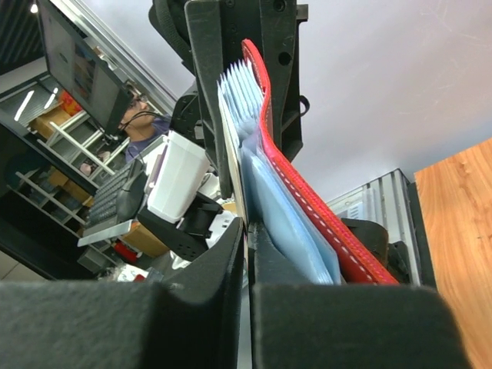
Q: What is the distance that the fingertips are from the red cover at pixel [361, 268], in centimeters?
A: 6.2 cm, roughly.
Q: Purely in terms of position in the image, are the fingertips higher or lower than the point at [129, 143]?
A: The fingertips are lower in the image.
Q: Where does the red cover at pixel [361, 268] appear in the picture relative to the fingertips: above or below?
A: In the picture, the red cover at pixel [361, 268] is below the fingertips.
